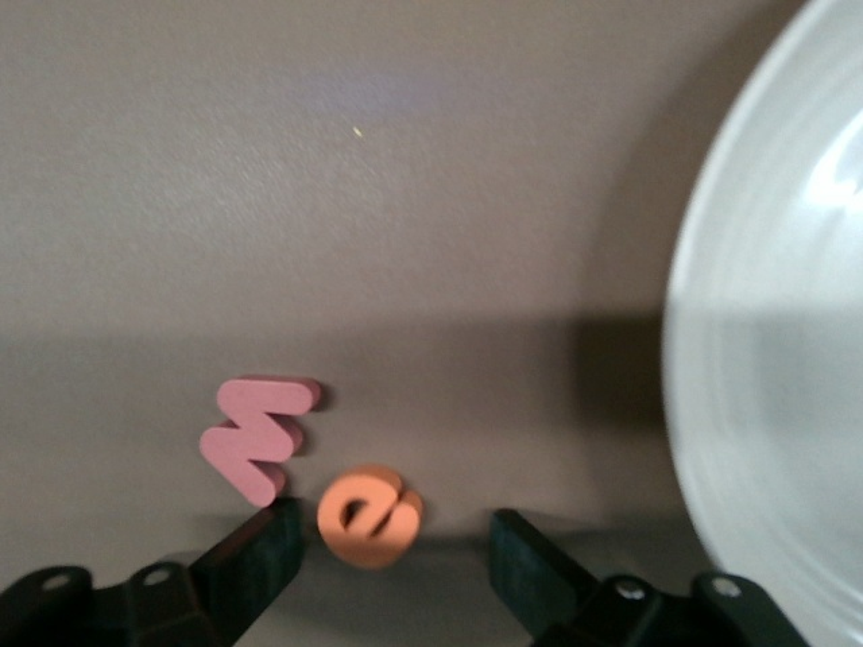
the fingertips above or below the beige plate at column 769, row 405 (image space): Below.
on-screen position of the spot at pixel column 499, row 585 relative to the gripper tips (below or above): Below.
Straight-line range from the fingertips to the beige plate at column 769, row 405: 10.7 centimetres.
